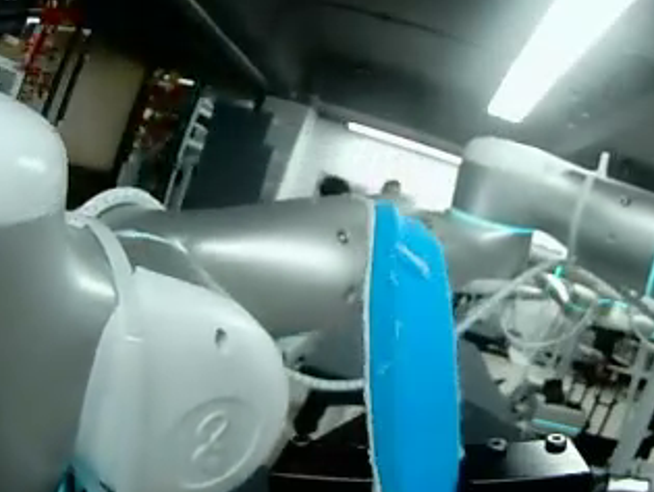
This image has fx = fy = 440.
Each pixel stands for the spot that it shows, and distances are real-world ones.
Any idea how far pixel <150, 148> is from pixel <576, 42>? roughly 3.68 m
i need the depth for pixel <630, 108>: roughly 2.60 m
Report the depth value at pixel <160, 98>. roughly 4.05 m
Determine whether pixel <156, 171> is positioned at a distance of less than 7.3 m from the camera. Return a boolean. true
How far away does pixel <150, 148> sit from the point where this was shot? roughly 3.97 m
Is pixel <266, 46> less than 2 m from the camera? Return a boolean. false
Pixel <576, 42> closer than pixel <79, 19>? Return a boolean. true
